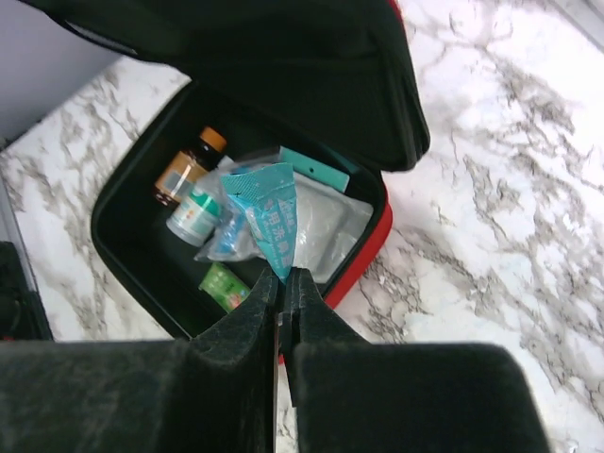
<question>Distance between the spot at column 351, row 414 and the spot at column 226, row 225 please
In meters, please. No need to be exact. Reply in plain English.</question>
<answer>The 3D distance between the spot at column 351, row 414 and the spot at column 226, row 225 comes to 0.35 meters.</answer>
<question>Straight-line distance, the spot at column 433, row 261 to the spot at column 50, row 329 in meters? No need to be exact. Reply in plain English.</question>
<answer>As the crow flies, the spot at column 433, row 261 to the spot at column 50, row 329 is 0.49 meters.</answer>
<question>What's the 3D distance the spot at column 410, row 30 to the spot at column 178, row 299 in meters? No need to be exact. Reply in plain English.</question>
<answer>Measured in 3D, the distance from the spot at column 410, row 30 to the spot at column 178, row 299 is 0.39 meters.</answer>
